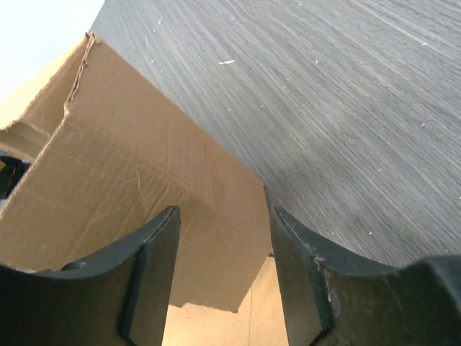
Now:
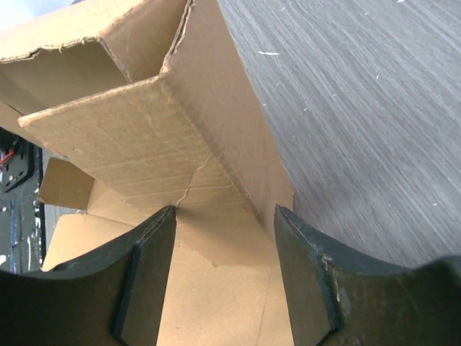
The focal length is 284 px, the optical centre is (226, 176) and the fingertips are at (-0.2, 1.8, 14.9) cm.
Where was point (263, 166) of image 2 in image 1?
[207, 164]
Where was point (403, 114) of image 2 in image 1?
[342, 91]
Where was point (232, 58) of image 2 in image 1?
[143, 89]
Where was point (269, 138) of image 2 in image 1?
[212, 141]
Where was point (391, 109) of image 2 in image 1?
[331, 89]
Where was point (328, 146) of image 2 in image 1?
[285, 135]
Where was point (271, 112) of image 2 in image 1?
[235, 115]
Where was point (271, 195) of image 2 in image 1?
[225, 188]
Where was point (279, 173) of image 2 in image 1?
[234, 167]
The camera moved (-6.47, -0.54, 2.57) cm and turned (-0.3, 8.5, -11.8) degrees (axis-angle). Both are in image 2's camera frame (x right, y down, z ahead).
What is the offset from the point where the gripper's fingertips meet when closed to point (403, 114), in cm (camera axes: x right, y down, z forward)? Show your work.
Match in image 1: (342, 91)
Lens distortion: small
With the camera's turn undone = (342, 91) rotated by (0.3, -8.5, 11.8) degrees = (310, 114)
Parallax in x = 310 - 403 = -93 px
Pixels from centre = 310 - 226 = 84 px
Depth = (focal length * move right - pixels from centre * move ahead) / parallax = (284 * (-6.47) - 84 * 2.57) / (-93) = (-1837.48 - 215.88) / (-93) = -2053.36 / (-93) = 22.1 cm
Right of the camera ≈ 13.9 cm
Down from the camera ≈ -4.9 cm
From the fingertips = (right, down, depth) - fingertips = (13.9, -4.9, 22.1) - (-0.2, 1.8, 14.9) = (14.1, -6.7, 7.2) cm
Between the fingers? no
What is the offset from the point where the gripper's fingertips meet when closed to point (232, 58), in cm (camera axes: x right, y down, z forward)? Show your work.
Match in image 1: (143, 89)
Lens distortion: small
With the camera's turn undone = (143, 89) rotated by (0.3, -8.5, 11.8) degrees = (116, 62)
Parallax in x = 116 - 232 = -116 px
Pixels from centre = 116 - 226 = -110 px
Depth = (focal length * move right - pixels from centre * move ahead) / parallax = (284 * (-6.47) - (-110) * 2.57) / (-116) = (-1837.48 - (-282.7)) / (-116) = -1554.78 / (-116) = 13.4 cm
Right of the camera = (x - centre x) * depth / focal length = (232 - 226) * 13.4 / 284 = 0.3 cm
Down from the camera = (y - centre y) * depth / focal length = (58 - 176) * 13.4 / 284 = -5.6 cm
From the fingertips = (right, down, depth) - fingertips = (0.3, -5.6, 13.4) - (-0.2, 1.8, 14.9) = (0.5, -7.4, -1.5) cm
Between the fingers? no
